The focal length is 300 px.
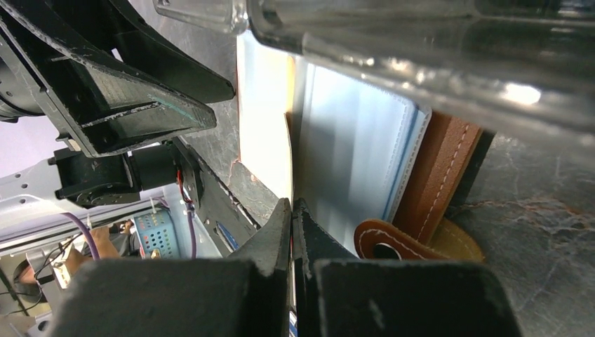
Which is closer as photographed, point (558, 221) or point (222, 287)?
point (222, 287)

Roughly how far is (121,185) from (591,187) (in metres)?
0.447

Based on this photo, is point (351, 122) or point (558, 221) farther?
point (351, 122)

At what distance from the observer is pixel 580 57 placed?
64 mm

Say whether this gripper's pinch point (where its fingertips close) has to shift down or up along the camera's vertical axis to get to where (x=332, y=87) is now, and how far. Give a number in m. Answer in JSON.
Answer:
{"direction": "up", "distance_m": 0.052}

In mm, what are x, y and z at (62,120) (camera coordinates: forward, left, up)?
(188, 146, 31)

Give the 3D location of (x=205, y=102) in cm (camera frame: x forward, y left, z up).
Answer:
(23.8, 7.1, 5.3)

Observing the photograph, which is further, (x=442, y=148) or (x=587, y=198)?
(x=442, y=148)

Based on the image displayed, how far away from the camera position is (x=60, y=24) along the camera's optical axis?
16.5cm

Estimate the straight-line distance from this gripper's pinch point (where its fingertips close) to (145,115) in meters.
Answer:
0.121

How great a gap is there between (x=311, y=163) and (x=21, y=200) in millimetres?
389

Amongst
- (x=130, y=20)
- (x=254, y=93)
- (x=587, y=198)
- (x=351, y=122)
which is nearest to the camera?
(x=587, y=198)

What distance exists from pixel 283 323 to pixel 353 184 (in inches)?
3.13

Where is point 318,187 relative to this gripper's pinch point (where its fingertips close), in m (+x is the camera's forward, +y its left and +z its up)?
(0.010, -0.013, 0.007)

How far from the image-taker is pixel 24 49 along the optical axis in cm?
16.1

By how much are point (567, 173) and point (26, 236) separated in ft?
2.931

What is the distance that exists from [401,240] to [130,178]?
1.365 feet

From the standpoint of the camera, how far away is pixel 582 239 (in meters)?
0.074

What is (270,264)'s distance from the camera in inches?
2.84

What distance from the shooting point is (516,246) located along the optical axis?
88 millimetres

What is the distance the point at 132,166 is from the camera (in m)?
0.423

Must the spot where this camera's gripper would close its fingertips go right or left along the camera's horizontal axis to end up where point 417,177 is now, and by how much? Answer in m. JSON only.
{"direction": "right", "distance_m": 0.044}

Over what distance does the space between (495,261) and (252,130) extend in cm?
15.6

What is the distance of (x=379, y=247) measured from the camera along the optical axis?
9.7 centimetres

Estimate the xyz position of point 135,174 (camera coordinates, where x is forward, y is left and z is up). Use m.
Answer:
(0.423, 0.225, -0.007)

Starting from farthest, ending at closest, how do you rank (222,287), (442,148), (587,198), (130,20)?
(130,20) > (442,148) > (587,198) > (222,287)

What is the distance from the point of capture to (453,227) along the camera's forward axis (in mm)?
98
